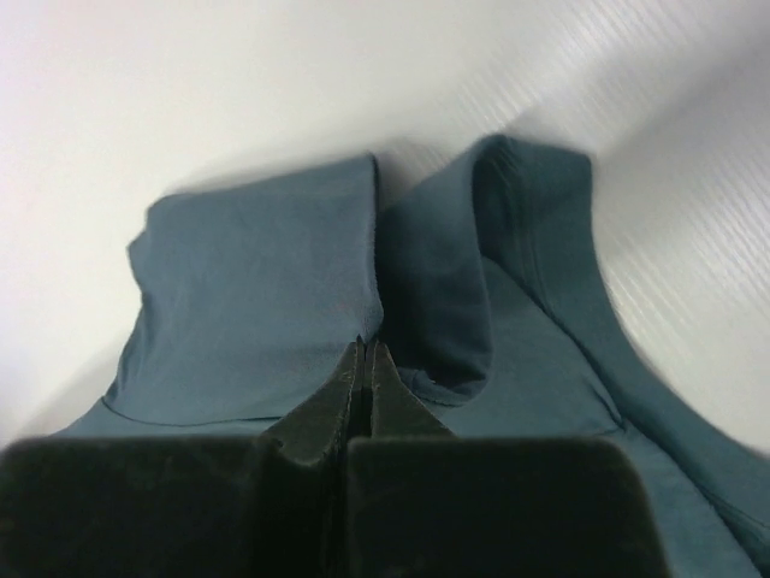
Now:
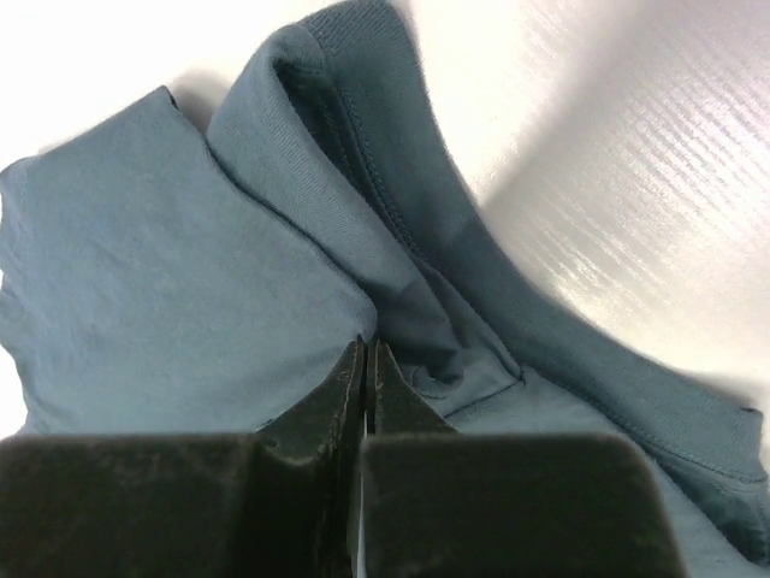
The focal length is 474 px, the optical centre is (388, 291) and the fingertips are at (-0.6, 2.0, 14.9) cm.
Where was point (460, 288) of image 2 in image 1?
[584, 350]
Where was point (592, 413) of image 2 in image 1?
[669, 462]
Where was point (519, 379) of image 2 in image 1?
[620, 427]
